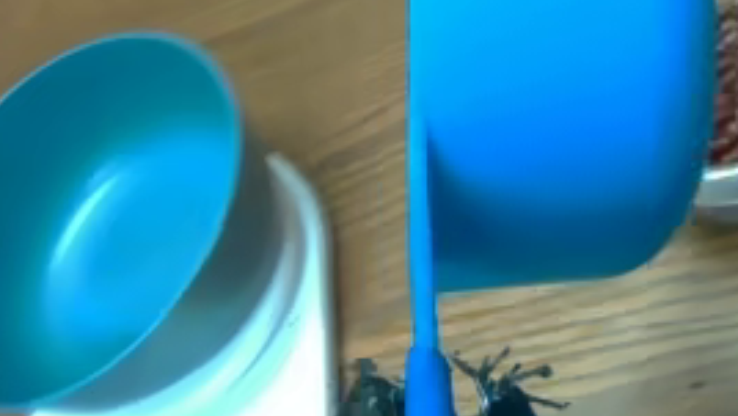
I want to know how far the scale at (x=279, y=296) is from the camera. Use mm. 400
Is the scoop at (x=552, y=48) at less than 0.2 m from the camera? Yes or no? yes
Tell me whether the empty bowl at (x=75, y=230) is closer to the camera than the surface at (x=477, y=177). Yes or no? no
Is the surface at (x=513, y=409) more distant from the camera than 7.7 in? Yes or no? no
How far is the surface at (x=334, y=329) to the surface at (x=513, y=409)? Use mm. 342
